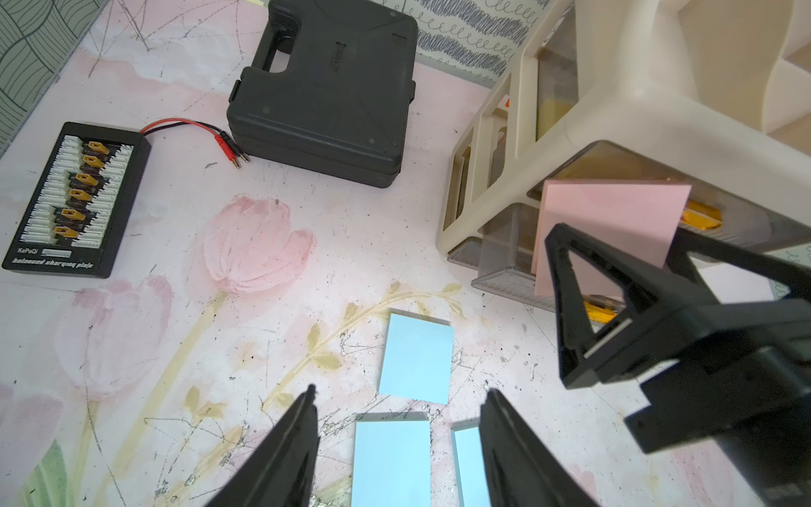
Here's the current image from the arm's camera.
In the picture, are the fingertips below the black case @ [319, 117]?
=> Yes
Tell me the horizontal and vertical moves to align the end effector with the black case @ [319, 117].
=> Left by 0.086 m / up by 0.066 m
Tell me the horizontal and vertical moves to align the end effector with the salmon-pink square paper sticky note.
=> Right by 0.142 m / up by 0.026 m
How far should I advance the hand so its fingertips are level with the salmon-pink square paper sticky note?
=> Approx. 0.103 m
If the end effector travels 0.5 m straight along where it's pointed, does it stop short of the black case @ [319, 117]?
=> No
